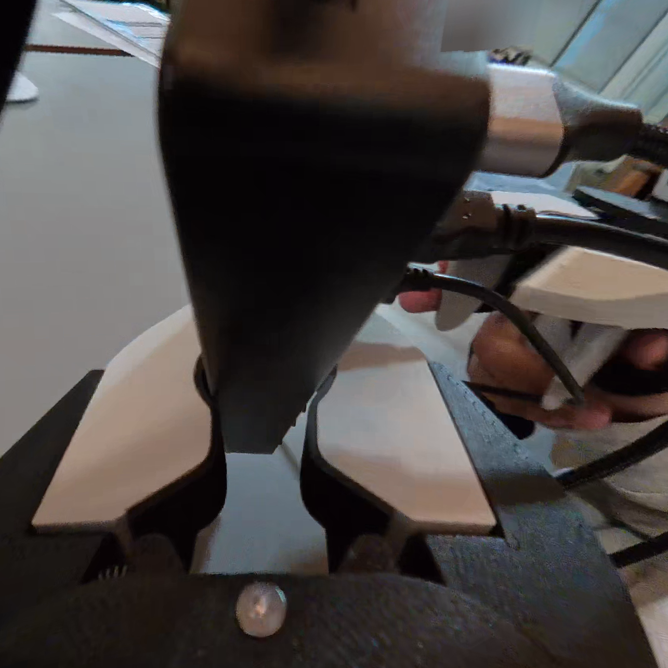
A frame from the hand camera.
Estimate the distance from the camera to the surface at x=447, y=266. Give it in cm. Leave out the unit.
17.8
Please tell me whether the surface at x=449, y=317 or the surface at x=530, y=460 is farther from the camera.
surface at x=449, y=317
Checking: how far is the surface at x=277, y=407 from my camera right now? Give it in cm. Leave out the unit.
9.0
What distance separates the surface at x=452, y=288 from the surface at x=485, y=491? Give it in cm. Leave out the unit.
6.4
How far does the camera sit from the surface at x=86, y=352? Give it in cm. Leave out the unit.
19.0
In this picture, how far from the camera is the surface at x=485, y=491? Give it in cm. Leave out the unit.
7.3
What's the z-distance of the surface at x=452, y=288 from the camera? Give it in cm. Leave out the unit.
12.3
